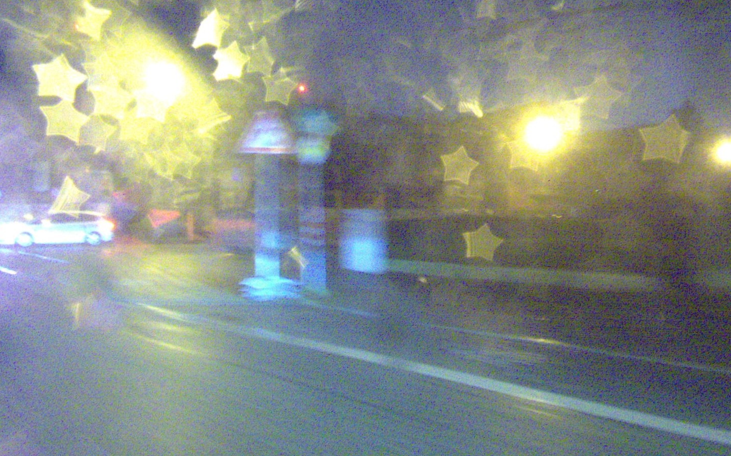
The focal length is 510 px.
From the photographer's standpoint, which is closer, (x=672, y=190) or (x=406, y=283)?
(x=406, y=283)

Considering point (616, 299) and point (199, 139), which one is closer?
point (616, 299)

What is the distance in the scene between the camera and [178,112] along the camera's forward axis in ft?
129

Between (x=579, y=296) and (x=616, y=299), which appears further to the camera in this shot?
(x=579, y=296)

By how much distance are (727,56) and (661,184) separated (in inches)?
232

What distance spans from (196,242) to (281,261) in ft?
54.5

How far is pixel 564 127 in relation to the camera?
198 ft

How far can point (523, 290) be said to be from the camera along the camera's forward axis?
9.88 m

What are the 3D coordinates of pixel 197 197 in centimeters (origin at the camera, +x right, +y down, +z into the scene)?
(-1212, -209, 3511)

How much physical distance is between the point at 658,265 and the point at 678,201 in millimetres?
5031

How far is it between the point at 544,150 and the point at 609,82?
51.0 meters

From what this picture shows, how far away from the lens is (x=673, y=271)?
912 cm

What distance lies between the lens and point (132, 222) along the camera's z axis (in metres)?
35.7

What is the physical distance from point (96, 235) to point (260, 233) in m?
11.1

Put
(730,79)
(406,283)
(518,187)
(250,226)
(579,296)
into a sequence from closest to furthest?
1. (730,79)
2. (579,296)
3. (406,283)
4. (250,226)
5. (518,187)

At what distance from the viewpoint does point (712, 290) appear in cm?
810

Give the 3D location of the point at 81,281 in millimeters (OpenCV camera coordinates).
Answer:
(-5873, 1095, 9973)

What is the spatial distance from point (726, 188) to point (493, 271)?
4.08 metres

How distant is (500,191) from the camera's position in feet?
184

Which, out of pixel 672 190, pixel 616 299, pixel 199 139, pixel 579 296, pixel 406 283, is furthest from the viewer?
pixel 199 139

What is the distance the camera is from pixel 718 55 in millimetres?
7744

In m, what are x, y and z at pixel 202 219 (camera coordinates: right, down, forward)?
(-11.67, -0.57, 35.12)

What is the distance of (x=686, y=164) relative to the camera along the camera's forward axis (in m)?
13.1
